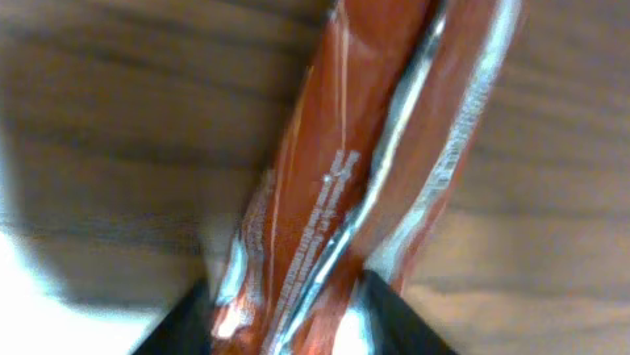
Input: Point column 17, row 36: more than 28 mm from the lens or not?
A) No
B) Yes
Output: B
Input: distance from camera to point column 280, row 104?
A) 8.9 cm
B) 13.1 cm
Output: A
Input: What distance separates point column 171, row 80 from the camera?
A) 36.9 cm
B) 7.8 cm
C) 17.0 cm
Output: B
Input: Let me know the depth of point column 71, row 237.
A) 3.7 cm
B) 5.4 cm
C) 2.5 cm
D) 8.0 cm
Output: D
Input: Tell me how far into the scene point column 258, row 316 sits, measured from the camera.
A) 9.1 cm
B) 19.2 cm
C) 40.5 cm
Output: A
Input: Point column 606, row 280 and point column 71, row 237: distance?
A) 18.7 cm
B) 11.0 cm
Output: A
